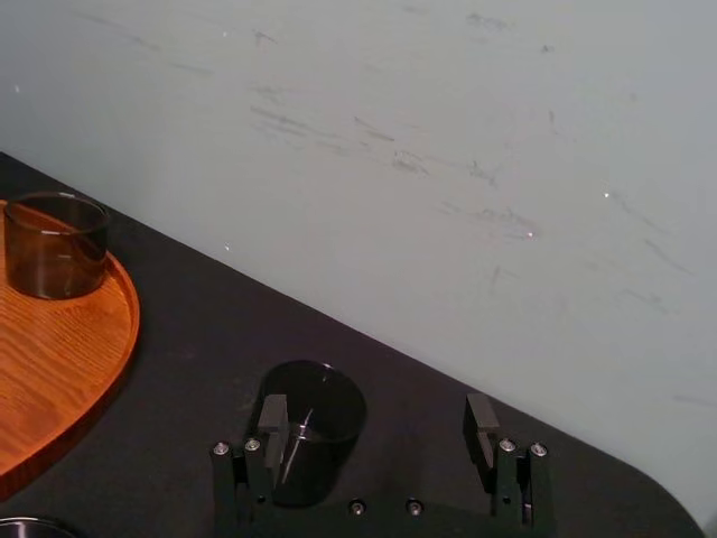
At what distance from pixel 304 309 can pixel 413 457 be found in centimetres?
18.2

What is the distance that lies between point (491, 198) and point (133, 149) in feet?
1.204

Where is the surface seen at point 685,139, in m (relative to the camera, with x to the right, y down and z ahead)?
(0.240, -0.101, 0.324)

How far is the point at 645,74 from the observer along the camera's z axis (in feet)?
1.043

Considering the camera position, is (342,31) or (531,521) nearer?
(531,521)

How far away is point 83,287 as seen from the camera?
34.0 cm

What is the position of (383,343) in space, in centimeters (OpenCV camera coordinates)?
(2.3, 6.9, 45.3)

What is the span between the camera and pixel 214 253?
477 millimetres

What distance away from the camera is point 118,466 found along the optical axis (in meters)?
0.243

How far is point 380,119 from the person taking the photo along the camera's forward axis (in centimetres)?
38.2

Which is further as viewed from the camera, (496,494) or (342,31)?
(342,31)

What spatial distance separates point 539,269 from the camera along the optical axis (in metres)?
0.387

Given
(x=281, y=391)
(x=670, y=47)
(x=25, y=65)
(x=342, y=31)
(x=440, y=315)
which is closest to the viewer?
(x=281, y=391)

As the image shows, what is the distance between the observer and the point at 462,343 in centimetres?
43.0

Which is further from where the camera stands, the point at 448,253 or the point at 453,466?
the point at 448,253

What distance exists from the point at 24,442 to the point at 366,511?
0.213m

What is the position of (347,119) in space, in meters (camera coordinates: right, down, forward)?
(-0.012, -0.138, 0.389)

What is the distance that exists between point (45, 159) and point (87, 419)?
389 millimetres

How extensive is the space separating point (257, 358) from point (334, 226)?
146 mm

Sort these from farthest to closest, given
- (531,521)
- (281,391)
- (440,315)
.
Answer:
(440,315)
(281,391)
(531,521)

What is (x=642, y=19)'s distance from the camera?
0.307m

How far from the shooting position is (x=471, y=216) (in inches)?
15.31

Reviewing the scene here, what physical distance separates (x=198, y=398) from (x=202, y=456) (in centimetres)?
4.7
